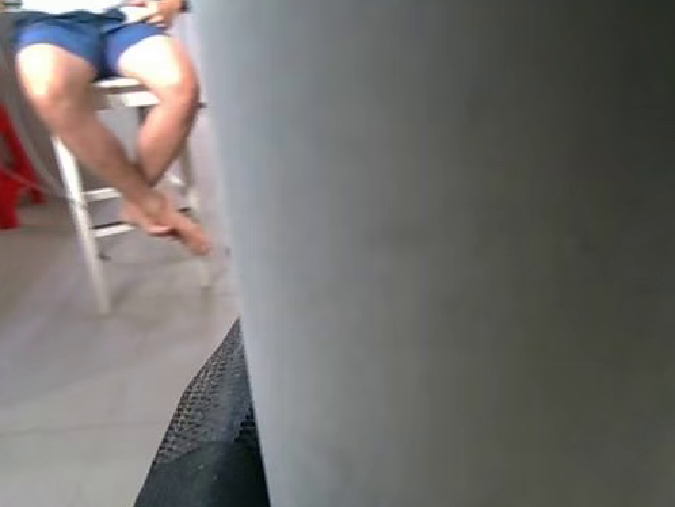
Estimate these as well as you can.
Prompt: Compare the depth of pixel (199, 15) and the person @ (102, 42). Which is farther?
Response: I think the person @ (102, 42).

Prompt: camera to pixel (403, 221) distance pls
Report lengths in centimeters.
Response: It's about 4.6 centimeters away.

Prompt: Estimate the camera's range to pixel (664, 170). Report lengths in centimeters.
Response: I'd estimate 4.0 centimeters.

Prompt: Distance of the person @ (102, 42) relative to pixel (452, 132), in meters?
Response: It's about 1.242 meters.

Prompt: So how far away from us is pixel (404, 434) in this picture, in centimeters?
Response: It's roughly 5.5 centimeters from the lens.

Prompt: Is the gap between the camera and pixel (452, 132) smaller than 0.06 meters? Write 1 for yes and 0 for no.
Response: 1

